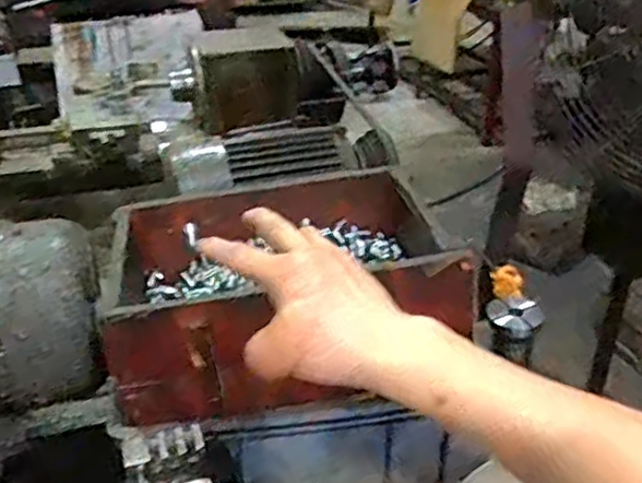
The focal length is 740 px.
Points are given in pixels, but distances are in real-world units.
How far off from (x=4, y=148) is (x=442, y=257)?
0.977 metres

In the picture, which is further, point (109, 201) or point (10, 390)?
point (109, 201)

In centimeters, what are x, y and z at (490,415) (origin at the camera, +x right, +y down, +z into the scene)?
(8.4, 8.6, 36.7)

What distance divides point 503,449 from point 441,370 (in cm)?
4.8

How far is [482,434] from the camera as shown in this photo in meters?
0.371

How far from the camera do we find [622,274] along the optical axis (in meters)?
2.677

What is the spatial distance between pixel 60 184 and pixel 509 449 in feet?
3.763

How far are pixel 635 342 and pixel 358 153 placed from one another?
1.376 meters

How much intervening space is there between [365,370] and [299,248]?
9.0 centimetres

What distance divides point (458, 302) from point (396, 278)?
64 mm

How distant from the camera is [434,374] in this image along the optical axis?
1.254 ft

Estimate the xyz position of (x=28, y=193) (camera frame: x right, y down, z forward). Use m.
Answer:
(-0.537, -0.087, 1.345)

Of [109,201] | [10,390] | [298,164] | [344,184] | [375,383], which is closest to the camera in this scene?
[375,383]

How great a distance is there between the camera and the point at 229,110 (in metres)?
1.355

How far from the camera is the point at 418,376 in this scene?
38.4 cm

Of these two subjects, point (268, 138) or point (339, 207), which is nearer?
point (339, 207)

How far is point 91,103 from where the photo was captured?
1.375 meters

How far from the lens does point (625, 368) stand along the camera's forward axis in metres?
2.283

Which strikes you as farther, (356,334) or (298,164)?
(298,164)

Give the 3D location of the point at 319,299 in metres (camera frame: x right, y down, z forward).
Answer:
(-0.001, 0.033, 0.417)

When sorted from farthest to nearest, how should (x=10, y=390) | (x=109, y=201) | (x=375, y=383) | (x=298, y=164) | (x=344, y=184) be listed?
(x=109, y=201), (x=298, y=164), (x=344, y=184), (x=10, y=390), (x=375, y=383)

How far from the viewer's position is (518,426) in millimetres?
359

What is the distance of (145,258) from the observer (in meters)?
0.852
